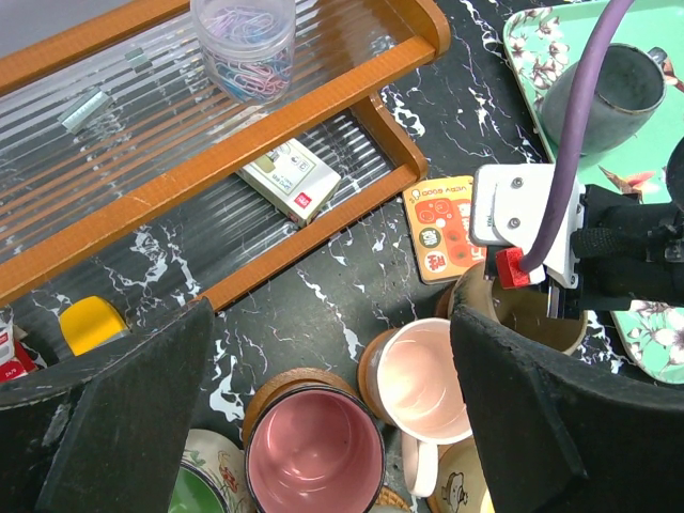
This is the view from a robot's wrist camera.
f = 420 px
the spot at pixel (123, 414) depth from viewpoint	88 millimetres.
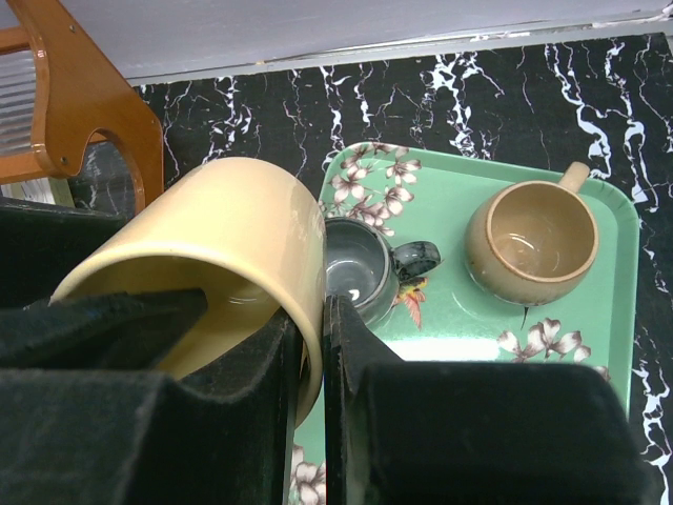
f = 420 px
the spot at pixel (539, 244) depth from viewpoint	380 millimetres.
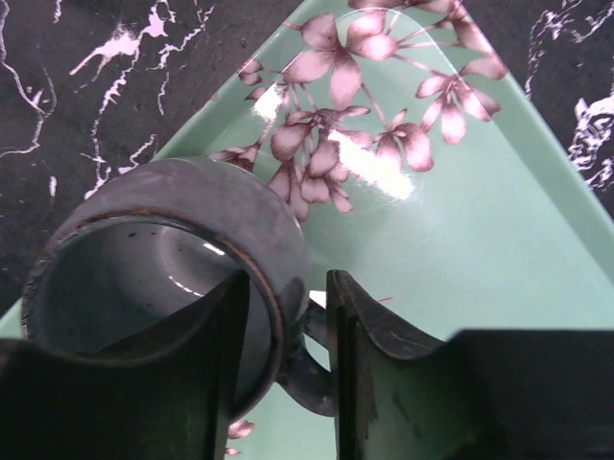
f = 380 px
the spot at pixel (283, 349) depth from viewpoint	117 millimetres.
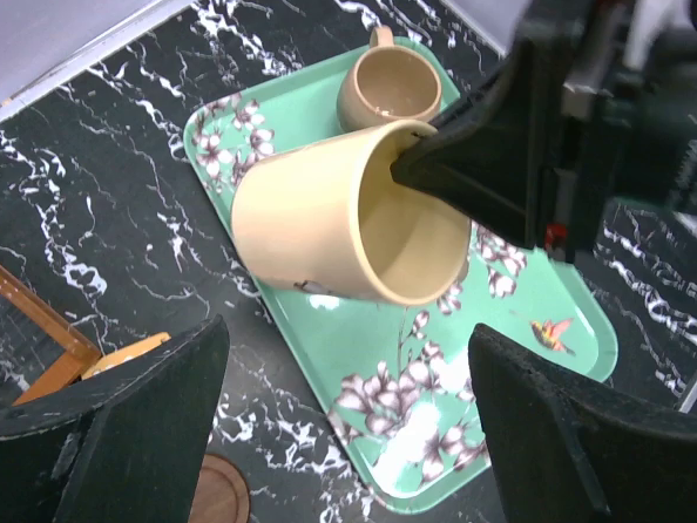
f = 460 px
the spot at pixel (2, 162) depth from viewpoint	443 millimetres.
